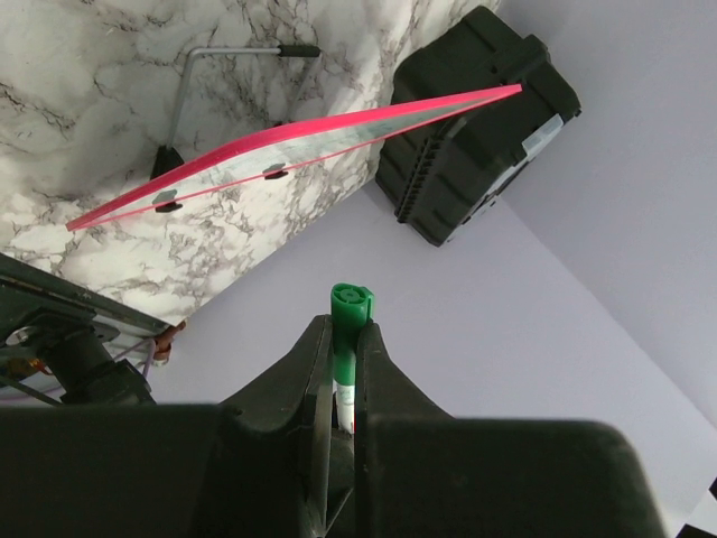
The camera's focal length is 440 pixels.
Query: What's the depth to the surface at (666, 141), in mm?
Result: 611 mm
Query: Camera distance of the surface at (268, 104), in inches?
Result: 18.4 in
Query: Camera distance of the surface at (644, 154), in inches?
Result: 25.5 in
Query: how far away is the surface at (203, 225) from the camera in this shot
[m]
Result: 0.588 m
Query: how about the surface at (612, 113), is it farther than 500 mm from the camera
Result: yes
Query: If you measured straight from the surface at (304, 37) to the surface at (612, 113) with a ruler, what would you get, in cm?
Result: 48.7 cm
